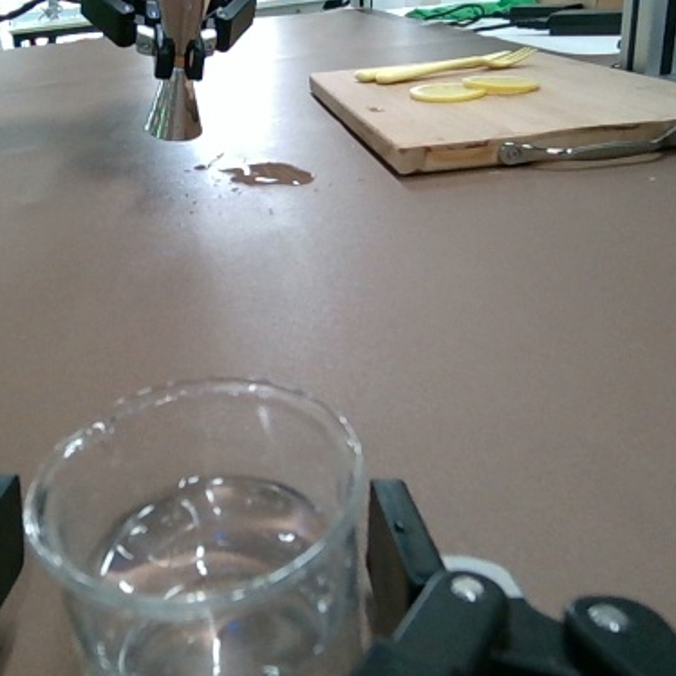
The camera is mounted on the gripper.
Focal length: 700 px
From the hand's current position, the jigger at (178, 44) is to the left.
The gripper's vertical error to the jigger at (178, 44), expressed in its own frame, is 15.4 cm up.
